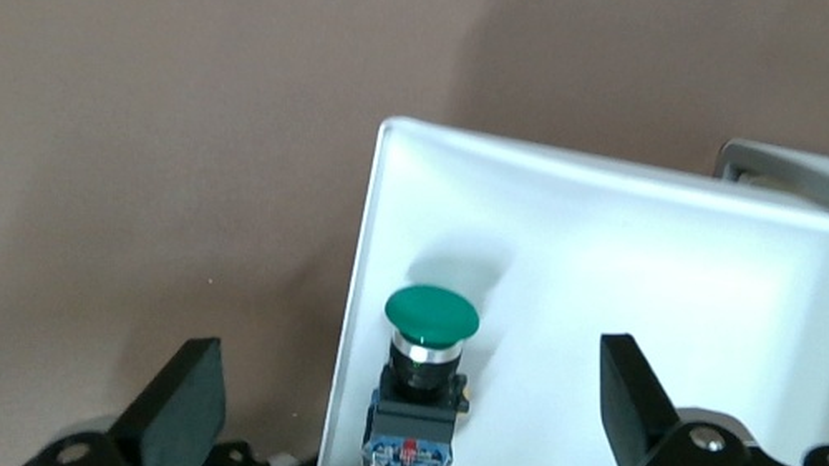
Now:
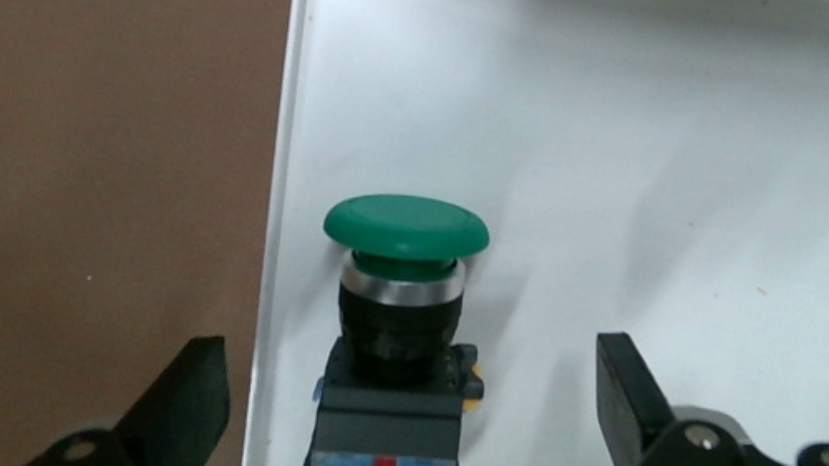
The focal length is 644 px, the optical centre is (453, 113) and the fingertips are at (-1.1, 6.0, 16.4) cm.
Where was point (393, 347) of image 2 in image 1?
[420, 383]
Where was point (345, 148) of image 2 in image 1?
[396, 248]
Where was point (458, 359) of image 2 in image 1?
[455, 385]
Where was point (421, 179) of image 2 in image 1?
[443, 276]
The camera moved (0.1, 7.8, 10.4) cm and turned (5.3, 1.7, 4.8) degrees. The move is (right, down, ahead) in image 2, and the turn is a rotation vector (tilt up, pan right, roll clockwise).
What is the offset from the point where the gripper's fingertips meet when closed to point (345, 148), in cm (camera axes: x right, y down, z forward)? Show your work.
In image 1: (396, 248)
Lens distortion: small
Without the rotation = (396, 248) rotated by (-5.3, -1.7, -4.8) degrees = (389, 317)
Shift in y = 317 - 148 = 169 px
Pixels from centre = 317 - 113 = 204 px
Depth = (focal length × move down - pixels from centre × move ahead) / shift = (644 × 7.8 - 204 × 10.4) / 169 = (5023.2 - 2121.6) / 169 = 2901.6 / 169 = 17.2 cm
Right of the camera = (x - centre x) × depth / focal length = (345 - 453) × 17.2 / 644 = -2.9 cm
Down from the camera = (y - centre y) × depth / focal length = (148 - 113) × 17.2 / 644 = 0.9 cm
From the fingertips = (right, down, depth) - fingertips = (-2.9, 0.9, 17.2) - (-1.1, 6.0, 16.4) = (-1.8, -5.1, 0.8) cm
Between the fingers? no
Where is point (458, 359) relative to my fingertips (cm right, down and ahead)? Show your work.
In image 1: (455, 385)
Lens distortion: small
Without the rotation = (455, 385) rotated by (-5.3, -1.7, -4.8) degrees = (462, 458)
Shift in y = 458 - 359 = 99 px
Pixels from centre = 458 - 113 = 345 px
Depth = (focal length × move down - pixels from centre × move ahead) / shift = (644 × 7.8 - 345 × 10.4) / 99 = (5023.2 - 3588) / 99 = 1435.2 / 99 = 14.5 cm
Right of the camera = (x - centre x) × depth / focal length = (458 - 453) × 14.5 / 644 = 0.1 cm
Down from the camera = (y - centre y) × depth / focal length = (359 - 113) × 14.5 / 644 = 5.5 cm
From the fingertips = (right, down, depth) - fingertips = (0.1, 5.5, 14.5) - (-1.1, 6.0, 16.4) = (1.2, -0.5, -1.9) cm
Between the fingers? yes
